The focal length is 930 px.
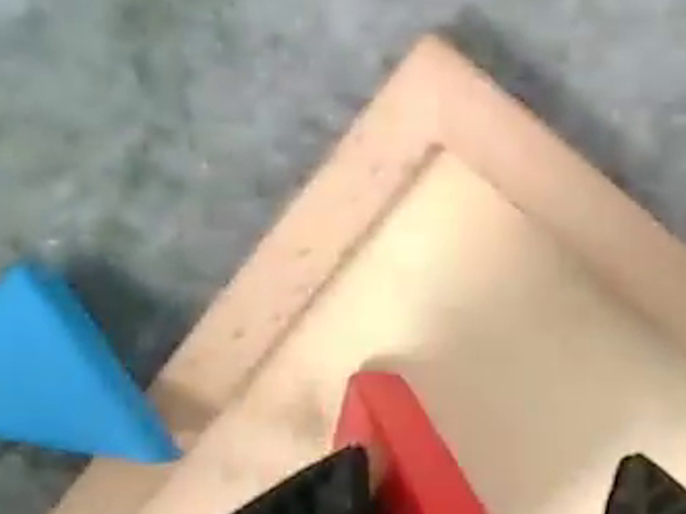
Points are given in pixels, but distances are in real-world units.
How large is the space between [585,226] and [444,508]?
1.68 inches

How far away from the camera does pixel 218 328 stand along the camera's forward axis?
0.130 m

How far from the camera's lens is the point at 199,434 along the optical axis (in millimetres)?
136

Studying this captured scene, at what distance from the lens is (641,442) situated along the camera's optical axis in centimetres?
13.6

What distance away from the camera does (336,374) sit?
5.42 inches

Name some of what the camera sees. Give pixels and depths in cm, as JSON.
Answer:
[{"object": "square wooden tray", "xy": [280, 303], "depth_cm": 12.8}]

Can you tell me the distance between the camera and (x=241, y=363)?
131 millimetres

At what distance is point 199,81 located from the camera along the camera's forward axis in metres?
0.129

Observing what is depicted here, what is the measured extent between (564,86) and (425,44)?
21 millimetres

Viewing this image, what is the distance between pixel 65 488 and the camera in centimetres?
15.0

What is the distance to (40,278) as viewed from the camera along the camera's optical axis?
0.437 ft

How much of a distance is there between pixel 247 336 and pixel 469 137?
0.040 meters

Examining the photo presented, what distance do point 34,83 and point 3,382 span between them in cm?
4.0

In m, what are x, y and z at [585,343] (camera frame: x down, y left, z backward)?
(0.012, -0.035, -0.133)

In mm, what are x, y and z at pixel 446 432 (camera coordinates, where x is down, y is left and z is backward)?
(26, -15, -138)
